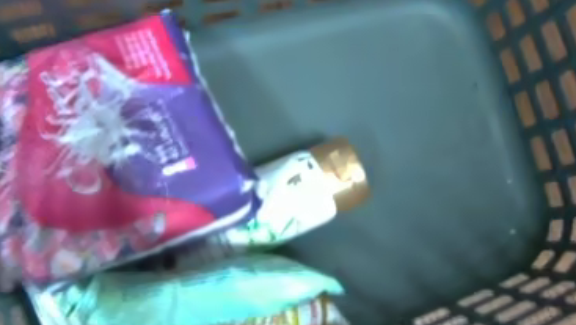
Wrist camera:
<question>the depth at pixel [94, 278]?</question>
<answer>Approx. 26.4 centimeters.</answer>
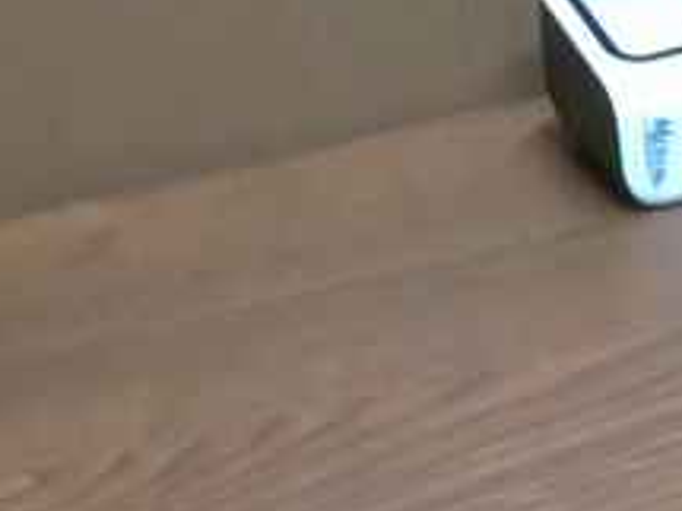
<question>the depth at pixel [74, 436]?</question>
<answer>Approx. 40.9 centimeters.</answer>
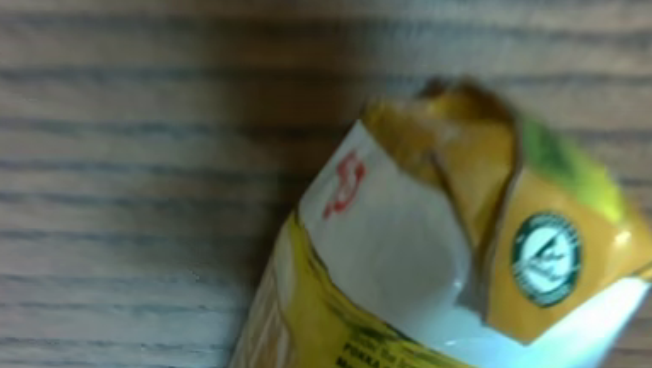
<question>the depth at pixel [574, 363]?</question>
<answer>Approx. 7.2 centimeters.</answer>
